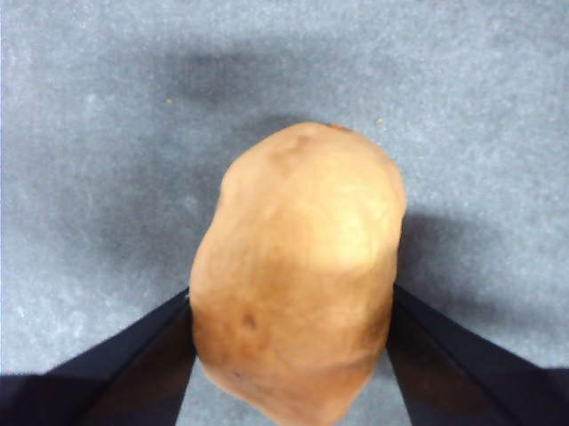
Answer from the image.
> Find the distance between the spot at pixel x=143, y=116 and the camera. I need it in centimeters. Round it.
Its depth is about 19 cm.
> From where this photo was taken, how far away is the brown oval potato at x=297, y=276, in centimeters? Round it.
Around 9 cm.
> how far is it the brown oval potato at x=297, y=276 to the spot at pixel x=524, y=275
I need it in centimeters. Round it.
Close to 9 cm.
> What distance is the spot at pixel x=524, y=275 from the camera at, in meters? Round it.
I'd say 0.13 m.
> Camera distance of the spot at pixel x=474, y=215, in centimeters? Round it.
Looks like 14 cm.
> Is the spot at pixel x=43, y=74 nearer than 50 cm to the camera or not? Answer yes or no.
yes
